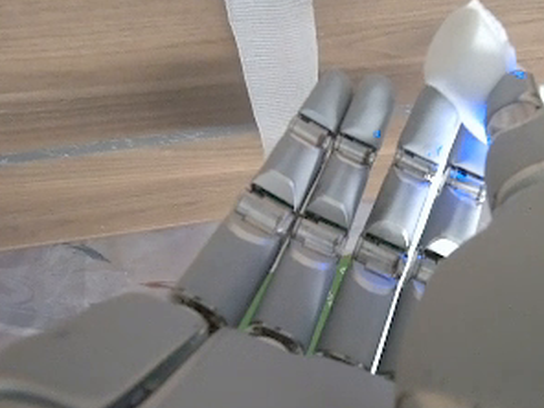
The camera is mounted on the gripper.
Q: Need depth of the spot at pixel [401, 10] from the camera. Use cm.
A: 30.3 centimetres.
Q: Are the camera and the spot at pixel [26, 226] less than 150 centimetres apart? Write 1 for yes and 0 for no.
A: 1
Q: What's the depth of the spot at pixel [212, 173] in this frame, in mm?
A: 520 millimetres.
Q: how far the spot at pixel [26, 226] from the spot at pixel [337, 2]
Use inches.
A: 19.9 inches.
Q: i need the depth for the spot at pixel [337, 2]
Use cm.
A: 29.7 centimetres.
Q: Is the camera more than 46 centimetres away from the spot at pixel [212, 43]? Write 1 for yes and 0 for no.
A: 0
